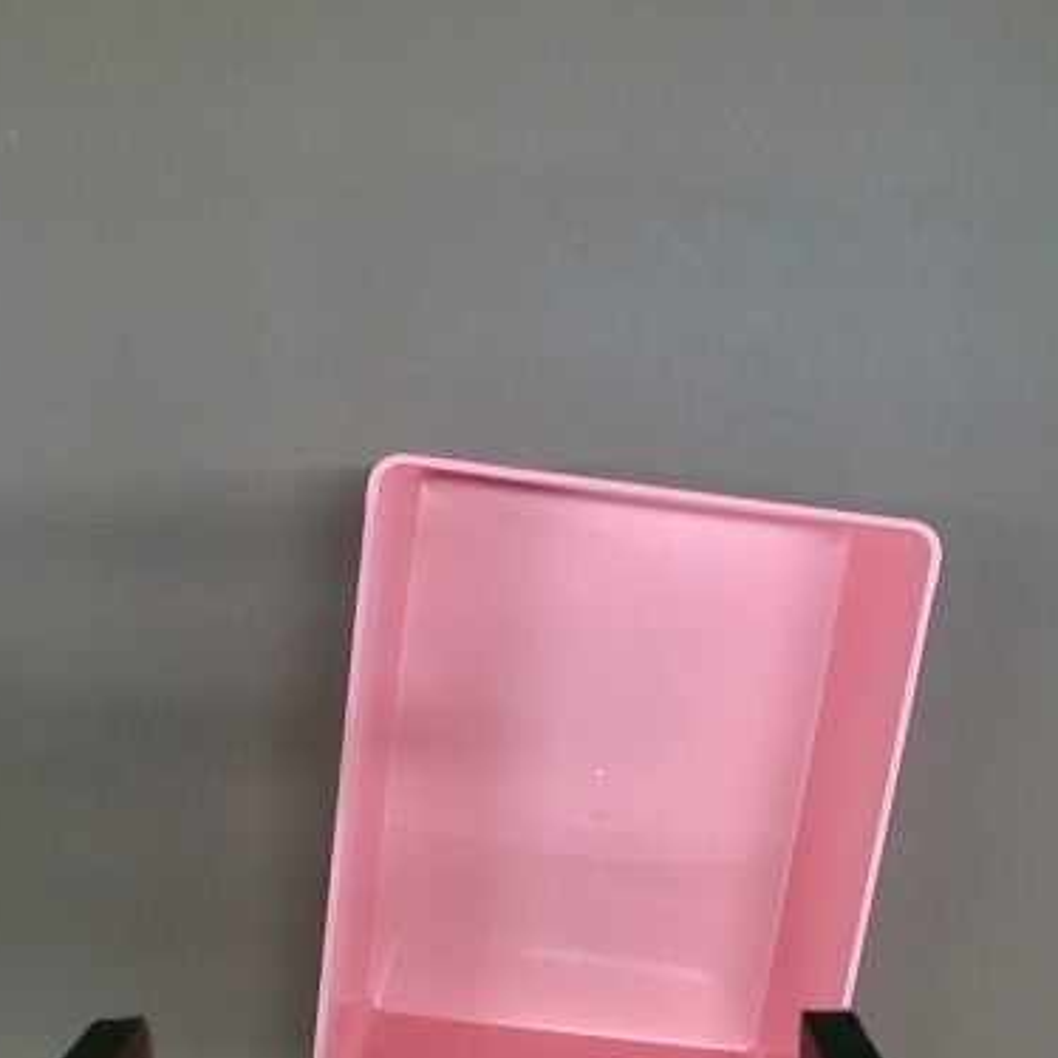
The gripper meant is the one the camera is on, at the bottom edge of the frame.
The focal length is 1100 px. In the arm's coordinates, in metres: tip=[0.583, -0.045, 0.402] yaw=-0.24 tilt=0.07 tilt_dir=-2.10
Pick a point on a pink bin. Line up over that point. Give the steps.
Pink bin: at (629, 697)
Where the gripper would land: (536, 606)
Error right in the picture ≈ 0.048 m
Error up in the picture ≈ -0.048 m
Picture right, in the arm's axes = (cos(yaw), sin(yaw)) = (cos(-0.24), sin(-0.24)) = (0.971, -0.238)
Picture up, in the arm's axes = (-sin(yaw), cos(yaw)) = (0.238, 0.971)
Move = error right · picture right + error up · picture up = 0.048 · (0.971, -0.238) + (-0.048) · (0.238, 0.971) = (0.035, -0.058) m
Goal = tip + move = (0.583, -0.045) + (0.035, -0.058) = (0.618, -0.103) m
Length of the move = √(0.035² + (-0.058)²) = 0.068 m
Already lined up (within 0.02 m)? 0.068 ≥ 0.02, so no
